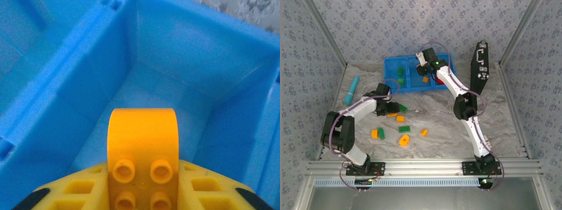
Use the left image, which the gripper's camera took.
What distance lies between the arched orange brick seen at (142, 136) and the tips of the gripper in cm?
3
